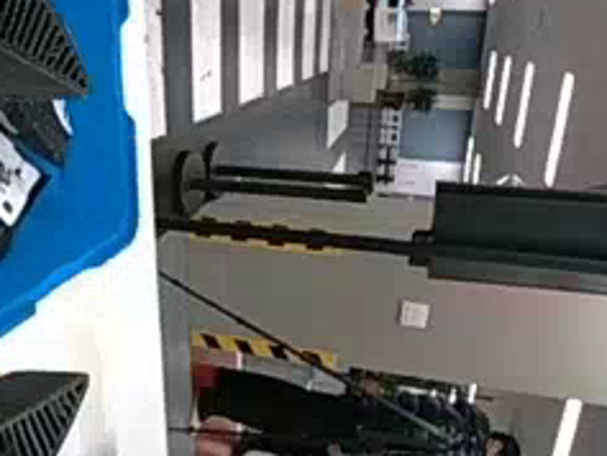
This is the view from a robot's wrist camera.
### Could you tell me how far apart pixel <580, 429> and pixel <503, 42> really are, in m? Format: JSON
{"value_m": 6.60}

### Give an estimate of the distance between pixel <416, 367> and pixel <188, 303>. In m, please. Format: JSON
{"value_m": 1.22}

### I want to know how far pixel <554, 316> is from pixel <244, 52>. In m, please. Format: JSON
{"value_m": 2.29}

### How far away does pixel <244, 52> sit from the point where this was shot, in m? Format: JSON
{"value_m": 3.43}

